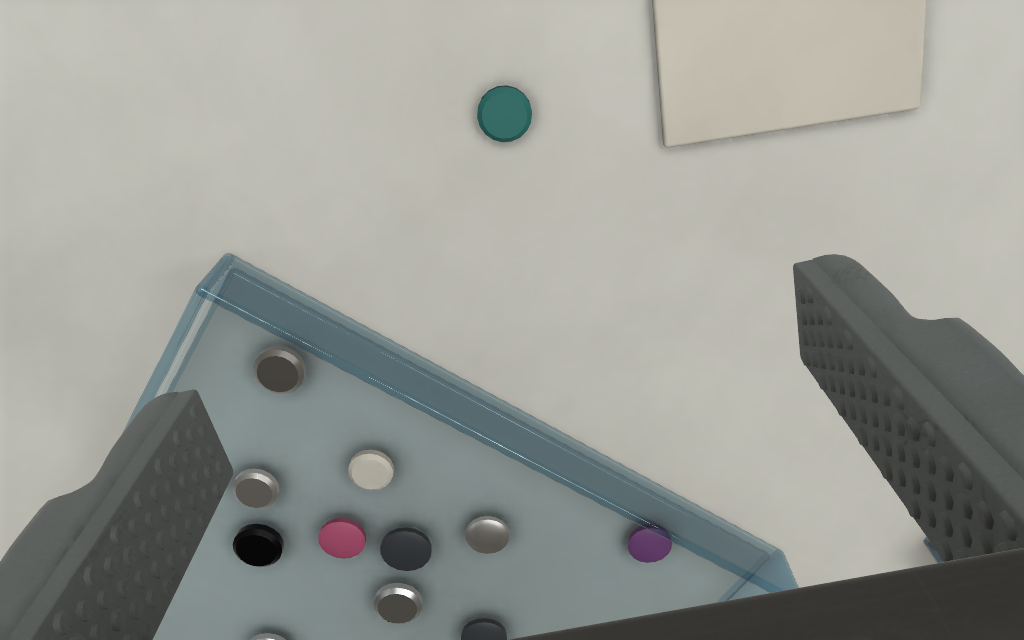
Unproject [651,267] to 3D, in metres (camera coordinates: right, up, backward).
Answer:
(0.072, 0.027, -0.421)

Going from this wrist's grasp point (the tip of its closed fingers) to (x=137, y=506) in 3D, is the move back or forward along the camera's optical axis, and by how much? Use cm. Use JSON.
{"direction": "back", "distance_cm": 2.7}

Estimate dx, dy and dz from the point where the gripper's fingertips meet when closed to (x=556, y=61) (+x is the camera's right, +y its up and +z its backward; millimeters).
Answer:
(23, 129, -224)

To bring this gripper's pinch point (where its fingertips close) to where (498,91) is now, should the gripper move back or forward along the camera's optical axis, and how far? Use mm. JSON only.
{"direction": "forward", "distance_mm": 224}

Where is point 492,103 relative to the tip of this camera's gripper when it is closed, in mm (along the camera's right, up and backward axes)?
(-6, 110, -226)

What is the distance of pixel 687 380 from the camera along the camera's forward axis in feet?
1.476

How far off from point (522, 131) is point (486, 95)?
0.024m

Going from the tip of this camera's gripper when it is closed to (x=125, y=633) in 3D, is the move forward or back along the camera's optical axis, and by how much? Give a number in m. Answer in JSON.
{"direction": "back", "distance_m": 0.036}

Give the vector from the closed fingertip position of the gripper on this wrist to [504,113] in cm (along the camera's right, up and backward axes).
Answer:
(-0.1, 10.6, -22.8)

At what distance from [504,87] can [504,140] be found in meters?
0.024

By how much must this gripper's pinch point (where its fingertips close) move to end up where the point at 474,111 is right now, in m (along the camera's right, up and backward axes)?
(-0.015, 0.108, -0.234)

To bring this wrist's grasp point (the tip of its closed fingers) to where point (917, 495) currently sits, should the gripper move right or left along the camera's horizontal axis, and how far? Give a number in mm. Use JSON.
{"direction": "right", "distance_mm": 56}

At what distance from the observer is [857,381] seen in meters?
0.120

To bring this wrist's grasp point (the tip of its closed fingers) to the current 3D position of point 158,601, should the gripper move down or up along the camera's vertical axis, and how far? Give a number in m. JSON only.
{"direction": "down", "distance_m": 0.033}

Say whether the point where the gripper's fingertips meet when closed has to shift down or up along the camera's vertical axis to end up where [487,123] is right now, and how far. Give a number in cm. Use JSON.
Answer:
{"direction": "up", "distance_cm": 10.2}

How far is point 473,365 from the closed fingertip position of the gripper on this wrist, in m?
0.294

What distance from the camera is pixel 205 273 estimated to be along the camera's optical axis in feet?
1.385

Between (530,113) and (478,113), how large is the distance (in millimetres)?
24

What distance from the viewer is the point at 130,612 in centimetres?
11.8

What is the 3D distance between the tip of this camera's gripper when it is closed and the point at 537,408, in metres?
0.308
